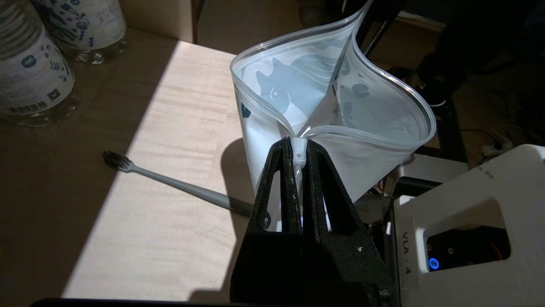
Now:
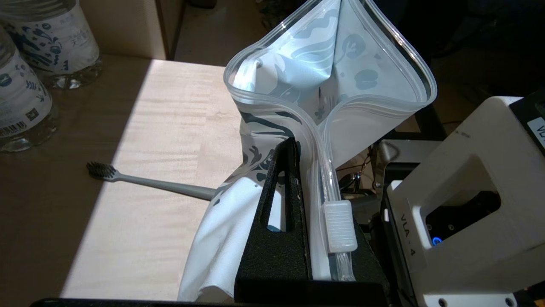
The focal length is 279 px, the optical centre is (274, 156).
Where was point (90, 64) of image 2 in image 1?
[115, 41]
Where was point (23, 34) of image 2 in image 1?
[51, 7]
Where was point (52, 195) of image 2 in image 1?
[67, 178]
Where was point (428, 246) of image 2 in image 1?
[425, 270]
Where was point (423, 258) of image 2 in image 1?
[417, 280]
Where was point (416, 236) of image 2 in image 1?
[414, 257]
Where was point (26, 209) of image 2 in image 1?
[41, 190]
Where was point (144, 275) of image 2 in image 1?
[148, 273]
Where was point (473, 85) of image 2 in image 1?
[504, 94]
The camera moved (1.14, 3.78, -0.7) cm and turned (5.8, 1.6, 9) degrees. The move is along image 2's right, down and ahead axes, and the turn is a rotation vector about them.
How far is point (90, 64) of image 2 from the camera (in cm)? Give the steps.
Match in image 1: (115, 41)
Lens distortion: small
Corrected for the turn = (115, 41) rotated by (-5.8, -1.6, -9) degrees = (96, 97)
Parallax in y = 97 − 64 = 33 px
Pixels from centre = 97 − 156 = -59 px
Depth = (focal length × move down − pixels from centre × move ahead) / parallax = (279 × 3.78 − (-59) × (-0.7)) / 33 = (1054.62 − 41.3) / 33 = 1013.32 / 33 = 30.7 cm
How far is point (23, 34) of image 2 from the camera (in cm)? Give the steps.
Match in image 1: (51, 7)
Lens distortion: small
Corrected for the turn = (51, 7) rotated by (-5.8, -1.6, -9) degrees = (29, 74)
Parallax in y = 74 − 34 = 40 px
Pixels from centre = 74 − 156 = -82 px
Depth = (focal length × move down − pixels from centre × move ahead) / parallax = (279 × 3.78 − (-82) × (-0.7)) / 40 = (1054.62 − 57.4) / 40 = 997.22 / 40 = 24.9 cm
